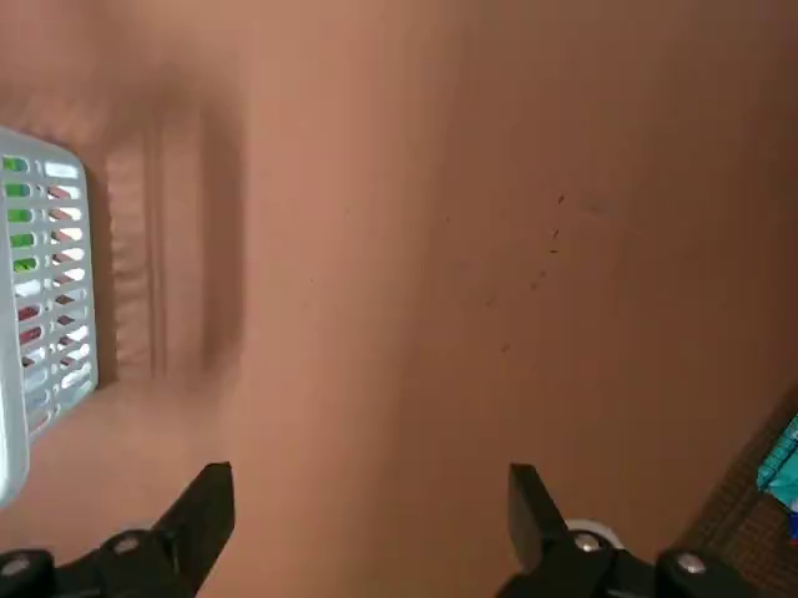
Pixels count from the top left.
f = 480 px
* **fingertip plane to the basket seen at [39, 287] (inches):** 9
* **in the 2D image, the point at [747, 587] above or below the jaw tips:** below
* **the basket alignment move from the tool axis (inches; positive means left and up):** (+11, +2)
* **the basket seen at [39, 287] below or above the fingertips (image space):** above
